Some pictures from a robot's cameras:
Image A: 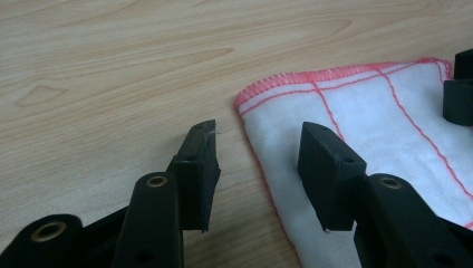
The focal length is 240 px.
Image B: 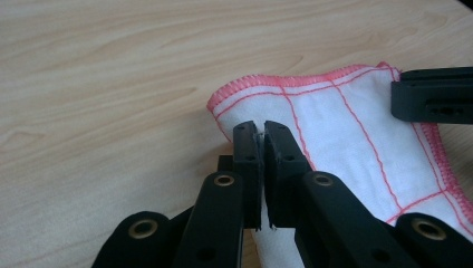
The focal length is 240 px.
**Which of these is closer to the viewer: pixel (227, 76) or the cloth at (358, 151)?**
the cloth at (358, 151)

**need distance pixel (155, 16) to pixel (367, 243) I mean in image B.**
21.3 centimetres

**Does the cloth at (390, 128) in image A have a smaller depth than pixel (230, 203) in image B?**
nope

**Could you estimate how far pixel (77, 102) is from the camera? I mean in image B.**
14.6 centimetres

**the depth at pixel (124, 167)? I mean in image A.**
10.3 centimetres

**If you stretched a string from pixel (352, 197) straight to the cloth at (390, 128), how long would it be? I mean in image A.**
6.2 centimetres

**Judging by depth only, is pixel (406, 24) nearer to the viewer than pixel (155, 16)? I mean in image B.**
nope

